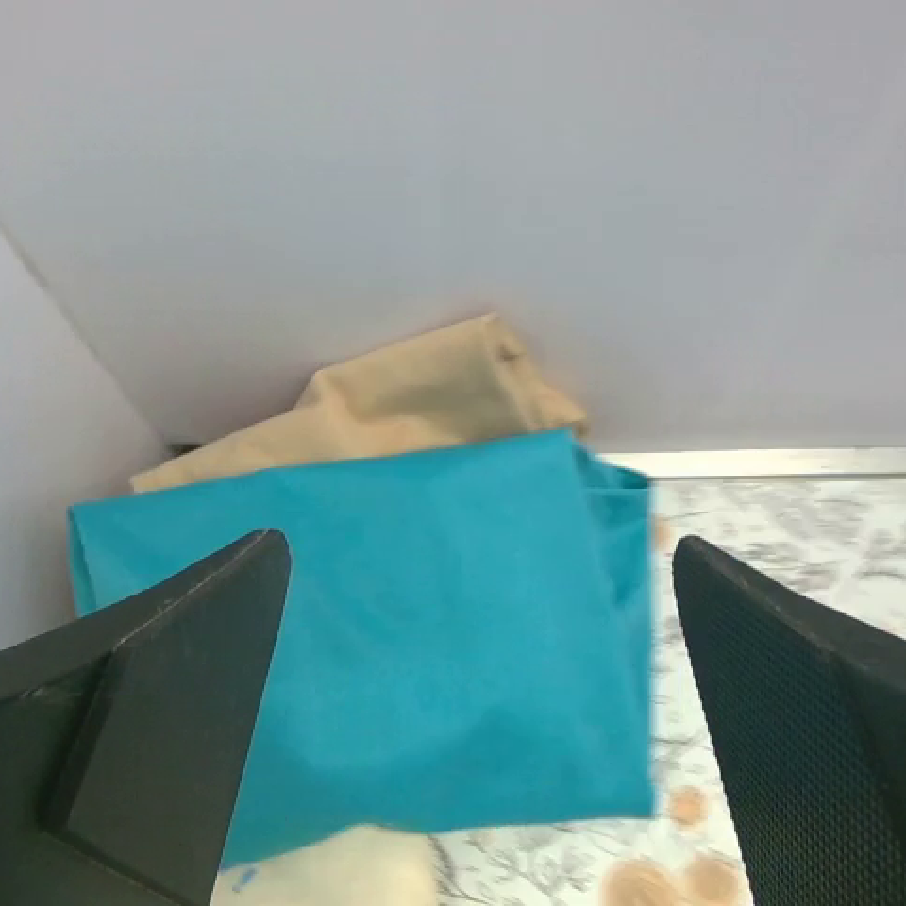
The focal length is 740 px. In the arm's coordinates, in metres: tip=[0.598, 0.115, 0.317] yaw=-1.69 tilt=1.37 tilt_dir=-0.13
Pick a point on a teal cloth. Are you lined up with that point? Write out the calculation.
Teal cloth: at (461, 674)
Where the gripper would land, going straight down: (461, 724)
Error right in the image: about -0.001 m
Error up in the image: about 0.021 m
Image right, in the arm's axes = (cos(yaw), sin(yaw)) = (cos(-1.69), sin(-1.69)) = (-0.119, -0.993)
Image up, in the arm's axes = (-sin(yaw), cos(yaw)) = (0.993, -0.119)
Move = error right * image right + error up * image up = -0.001 * (-0.119, -0.993) + 0.021 * (0.993, -0.119) = (0.021, -0.002) m
Goal = tip + move = (0.598, 0.115) + (0.021, -0.002) = (0.619, 0.113) m
Distance to move = sqrt(0.021^2 + (-0.002)^2) = 0.021 m
Lined up (within 0.02 m)? 0.021 >= 0.02, so no
